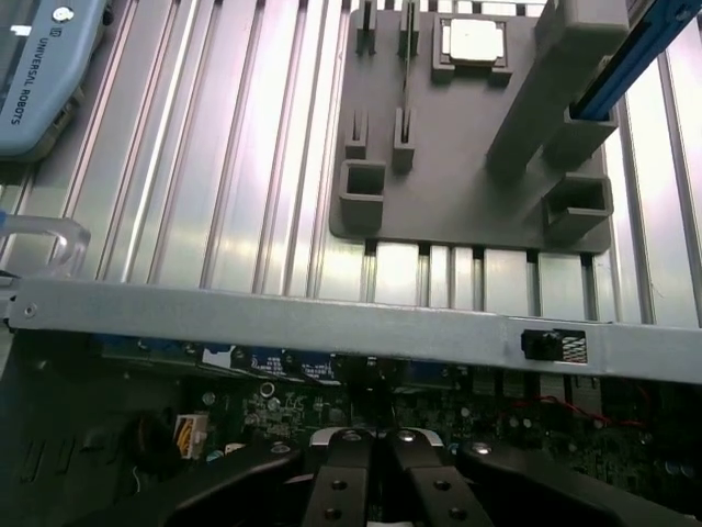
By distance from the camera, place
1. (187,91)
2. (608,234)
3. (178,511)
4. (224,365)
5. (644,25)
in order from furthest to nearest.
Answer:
1. (187,91)
2. (608,234)
3. (644,25)
4. (224,365)
5. (178,511)

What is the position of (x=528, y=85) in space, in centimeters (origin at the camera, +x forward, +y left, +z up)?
(25.2, -10.5, 10.8)

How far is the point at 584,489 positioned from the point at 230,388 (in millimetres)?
231

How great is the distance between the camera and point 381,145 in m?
0.345

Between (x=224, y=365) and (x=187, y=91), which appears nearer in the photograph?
(x=224, y=365)

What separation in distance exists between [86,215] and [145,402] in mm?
186

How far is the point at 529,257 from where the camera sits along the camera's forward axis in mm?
323

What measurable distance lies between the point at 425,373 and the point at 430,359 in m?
0.039

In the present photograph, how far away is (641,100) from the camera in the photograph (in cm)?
36.0

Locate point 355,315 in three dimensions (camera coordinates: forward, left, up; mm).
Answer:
(136, -2, -15)

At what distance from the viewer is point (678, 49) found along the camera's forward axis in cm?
37.7

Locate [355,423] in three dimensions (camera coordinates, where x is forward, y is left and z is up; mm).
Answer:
(268, -4, -96)

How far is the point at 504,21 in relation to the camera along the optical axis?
37.3 cm

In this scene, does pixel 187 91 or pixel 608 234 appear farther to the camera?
pixel 187 91

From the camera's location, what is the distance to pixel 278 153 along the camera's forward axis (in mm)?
354

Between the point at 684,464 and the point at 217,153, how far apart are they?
1.274 ft

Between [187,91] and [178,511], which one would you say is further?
[187,91]

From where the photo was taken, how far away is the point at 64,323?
13.6cm

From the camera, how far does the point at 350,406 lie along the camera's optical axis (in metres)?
0.272

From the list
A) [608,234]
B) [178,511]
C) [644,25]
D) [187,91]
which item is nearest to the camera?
[178,511]

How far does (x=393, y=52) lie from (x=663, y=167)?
0.240m

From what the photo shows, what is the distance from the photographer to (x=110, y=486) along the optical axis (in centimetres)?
20.3

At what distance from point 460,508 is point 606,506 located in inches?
1.04
